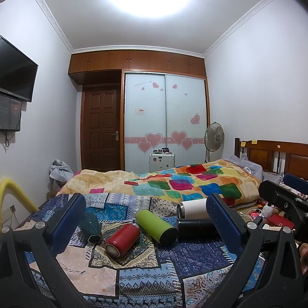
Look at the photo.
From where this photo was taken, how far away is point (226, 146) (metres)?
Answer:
2.012 m
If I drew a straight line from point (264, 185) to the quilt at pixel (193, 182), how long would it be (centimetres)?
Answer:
97.7 cm
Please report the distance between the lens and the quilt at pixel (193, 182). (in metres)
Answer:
1.052 m
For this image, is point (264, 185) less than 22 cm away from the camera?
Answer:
yes
